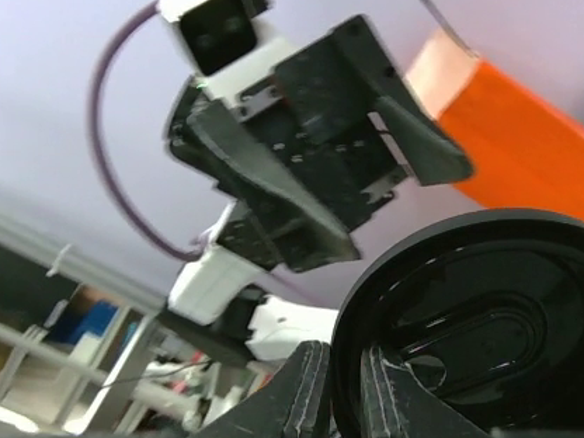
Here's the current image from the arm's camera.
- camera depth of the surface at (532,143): 504 millimeters
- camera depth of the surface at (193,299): 586 millimeters
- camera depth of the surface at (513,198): 530 millimeters
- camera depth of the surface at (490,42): 751 millimeters
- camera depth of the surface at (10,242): 905 millimeters
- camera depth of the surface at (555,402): 149 millimeters
